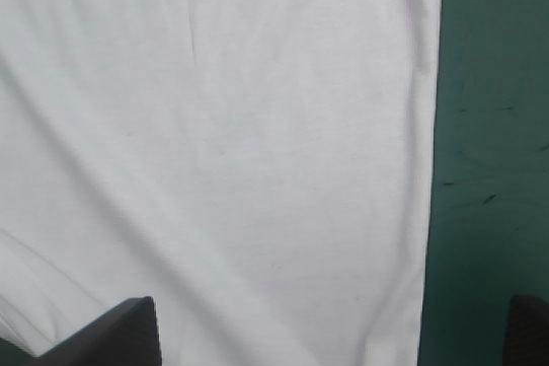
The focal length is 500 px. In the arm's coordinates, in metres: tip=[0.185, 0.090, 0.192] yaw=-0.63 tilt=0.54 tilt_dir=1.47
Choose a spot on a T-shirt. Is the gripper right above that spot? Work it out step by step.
T-shirt: pixel (217, 142)
Spot straight below the gripper: (395, 295)
Error right in the image ~ -0.094 m
Error up in the image ~ 0.074 m
Image right, in the arm's axes = (cos(yaw), sin(yaw)) = (cos(-0.63), sin(-0.63)) = (0.808, -0.589)
Image up, in the arm's axes = (-sin(yaw), cos(yaw)) = (0.589, 0.808)
Move = error right * image right + error up * image up = -0.094 * (0.808, -0.589) + 0.074 * (0.589, 0.808) = (-0.032, 0.115) m
Target = tip + move = (0.185, 0.090) + (-0.032, 0.115) = (0.153, 0.205) m
Length of the move = sqrt((-0.032)**2 + 0.115**2) = 0.119 m
Lined up (within 0.02 m)? 0.119 >= 0.02, so no
